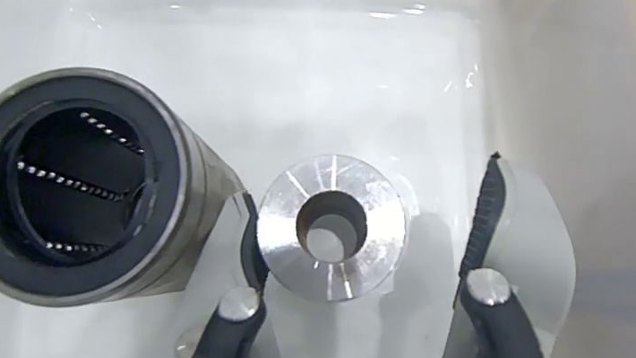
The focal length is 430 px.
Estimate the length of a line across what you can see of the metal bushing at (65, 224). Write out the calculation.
Real span ≈ 5.0 cm
Opposite edges: (22, 300), (144, 87)
Span in the image = √((144 − 22)² + (300 − 87)²) = 245 px
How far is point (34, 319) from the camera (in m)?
0.148
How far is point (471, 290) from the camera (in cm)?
8.9
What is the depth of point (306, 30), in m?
0.174
